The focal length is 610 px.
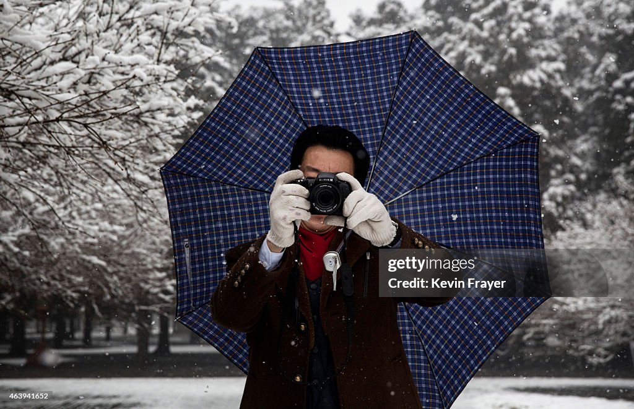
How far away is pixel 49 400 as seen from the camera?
11500mm

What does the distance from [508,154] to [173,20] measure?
5.00 metres

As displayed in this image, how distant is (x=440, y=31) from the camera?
2214 centimetres

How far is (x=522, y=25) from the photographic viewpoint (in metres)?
19.1

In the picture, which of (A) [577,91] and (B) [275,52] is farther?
(A) [577,91]

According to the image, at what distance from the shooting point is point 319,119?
3004 millimetres

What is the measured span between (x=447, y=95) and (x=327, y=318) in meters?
1.21

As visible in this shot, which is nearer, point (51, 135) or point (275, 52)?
point (275, 52)

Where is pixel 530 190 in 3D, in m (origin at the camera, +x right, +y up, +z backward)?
(0.98, 0.06, -2.80)

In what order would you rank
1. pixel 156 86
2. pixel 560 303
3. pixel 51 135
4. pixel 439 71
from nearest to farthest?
pixel 439 71
pixel 51 135
pixel 156 86
pixel 560 303

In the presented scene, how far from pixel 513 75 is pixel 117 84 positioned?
16.3 m

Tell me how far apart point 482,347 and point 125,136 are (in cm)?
469

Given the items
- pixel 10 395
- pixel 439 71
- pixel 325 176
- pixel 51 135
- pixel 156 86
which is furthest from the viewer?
pixel 10 395

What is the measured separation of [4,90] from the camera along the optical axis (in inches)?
161

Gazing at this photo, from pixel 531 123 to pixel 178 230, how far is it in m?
18.1

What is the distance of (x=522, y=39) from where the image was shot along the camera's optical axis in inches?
758

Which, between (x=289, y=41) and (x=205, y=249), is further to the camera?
(x=289, y=41)

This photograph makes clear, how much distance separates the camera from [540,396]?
11953 mm

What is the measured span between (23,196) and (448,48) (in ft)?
51.5

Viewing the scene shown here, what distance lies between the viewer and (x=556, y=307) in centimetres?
1612

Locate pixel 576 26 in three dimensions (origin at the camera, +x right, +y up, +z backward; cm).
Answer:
(903, 621, -2130)

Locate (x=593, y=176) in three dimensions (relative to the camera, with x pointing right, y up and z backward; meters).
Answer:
(8.96, 0.90, -19.80)

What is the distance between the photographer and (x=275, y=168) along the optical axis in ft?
10.0
